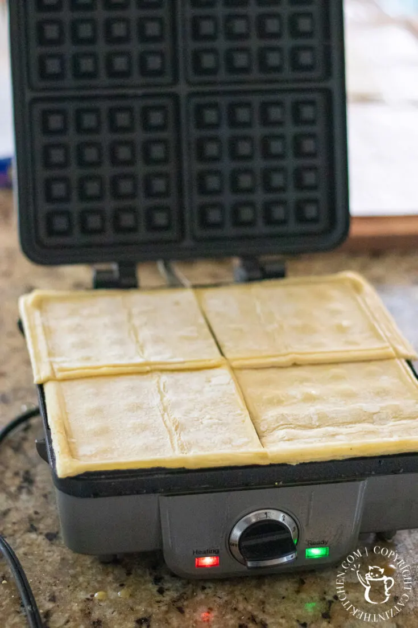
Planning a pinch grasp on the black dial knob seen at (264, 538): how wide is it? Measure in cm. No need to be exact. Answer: 4
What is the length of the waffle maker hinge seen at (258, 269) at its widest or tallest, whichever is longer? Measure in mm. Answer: 39
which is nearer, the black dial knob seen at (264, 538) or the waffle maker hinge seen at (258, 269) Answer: black dial knob
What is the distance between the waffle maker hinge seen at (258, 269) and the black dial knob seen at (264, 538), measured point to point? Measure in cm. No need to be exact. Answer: 28
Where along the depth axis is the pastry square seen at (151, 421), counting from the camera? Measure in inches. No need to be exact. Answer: 28
